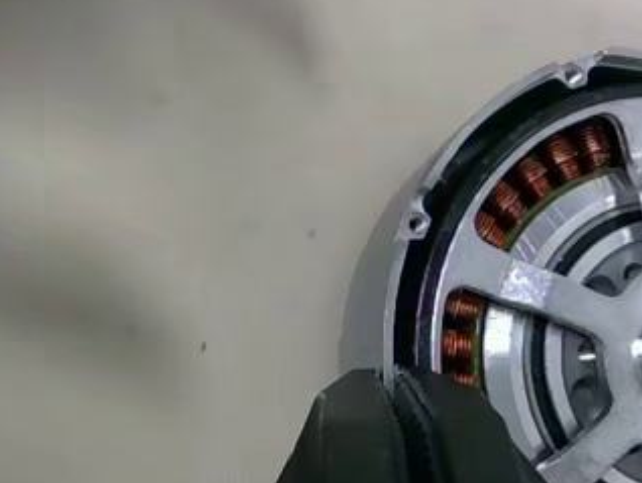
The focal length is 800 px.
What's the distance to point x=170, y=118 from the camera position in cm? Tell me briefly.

Point x=170, y=118 sits 13.4 cm from the camera.

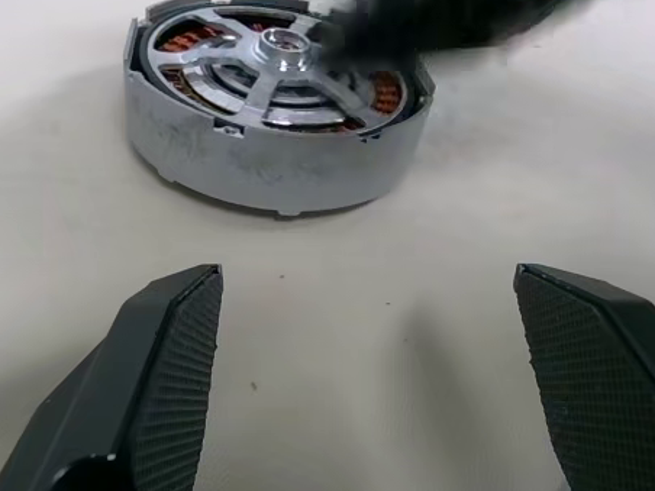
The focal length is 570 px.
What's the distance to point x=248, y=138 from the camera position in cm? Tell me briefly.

Point x=248, y=138 sits 13.7 cm from the camera.

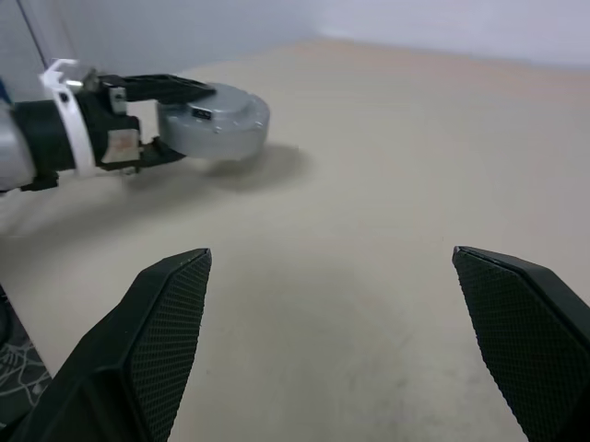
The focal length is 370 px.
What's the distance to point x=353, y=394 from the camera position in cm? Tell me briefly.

Point x=353, y=394 sits 17.2 cm from the camera.

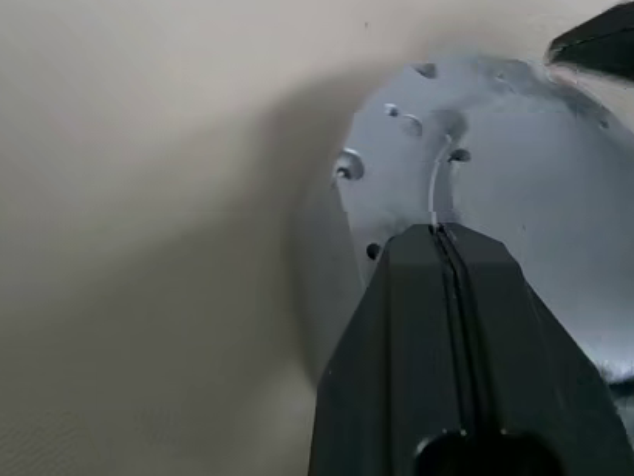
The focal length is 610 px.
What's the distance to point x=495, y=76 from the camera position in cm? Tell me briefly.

Point x=495, y=76 sits 12.7 cm from the camera.

